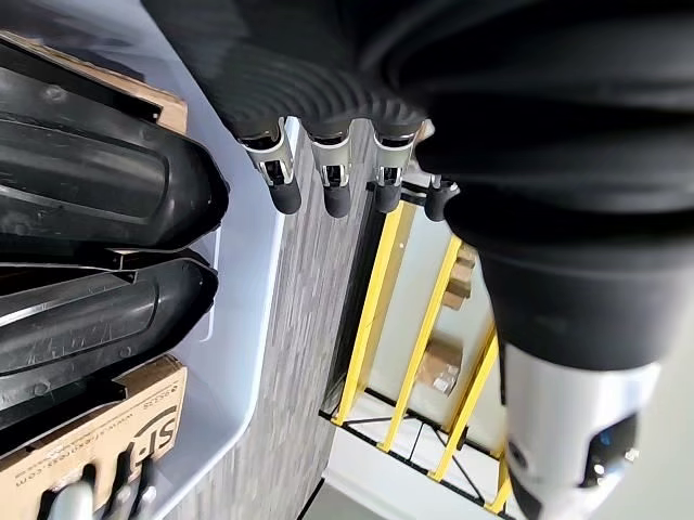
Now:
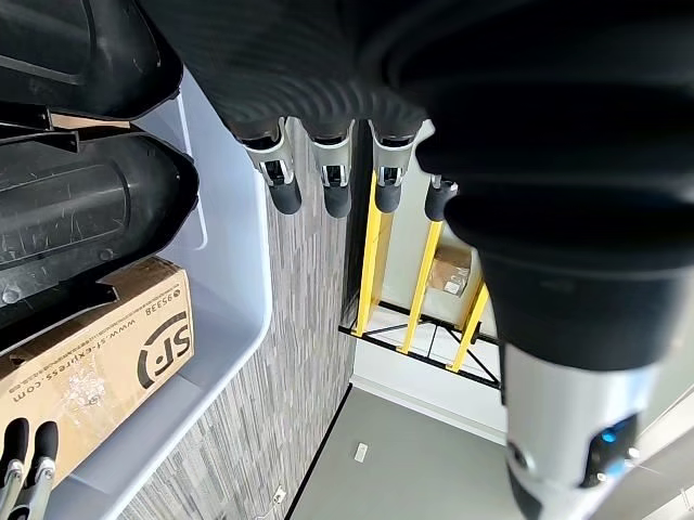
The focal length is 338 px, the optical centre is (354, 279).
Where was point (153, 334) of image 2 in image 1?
[144, 426]
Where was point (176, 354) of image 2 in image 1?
[158, 446]
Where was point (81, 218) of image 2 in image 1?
[115, 322]
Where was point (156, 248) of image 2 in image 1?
[169, 347]
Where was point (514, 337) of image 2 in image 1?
on the gripper
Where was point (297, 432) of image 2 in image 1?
out of view
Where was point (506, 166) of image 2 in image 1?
on the gripper
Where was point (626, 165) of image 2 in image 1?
on the gripper
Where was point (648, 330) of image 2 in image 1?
on the gripper
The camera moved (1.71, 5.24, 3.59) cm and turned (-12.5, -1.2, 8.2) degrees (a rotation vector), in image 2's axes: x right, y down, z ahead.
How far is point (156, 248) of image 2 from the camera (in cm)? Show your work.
In image 1: (169, 347)
Lens distortion: small
Corrected for the turn = (169, 347) rotated by (12.5, 1.2, -8.2) degrees = (189, 296)
Shift in y = 296 - 248 = 48 px
Pixels from centre = 296 - 279 = 17 px
Depth = (focal length × move down - pixels from centre × move ahead) / shift = (338 × 5.24 - 17 × 3.59) / 48 = (1771.12 - 61.03) / 48 = 1710.09 / 48 = 35.6 cm
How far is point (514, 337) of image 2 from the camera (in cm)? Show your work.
In image 1: it moves with the camera, so can't triangulate
Depth ≈ 6.4 cm
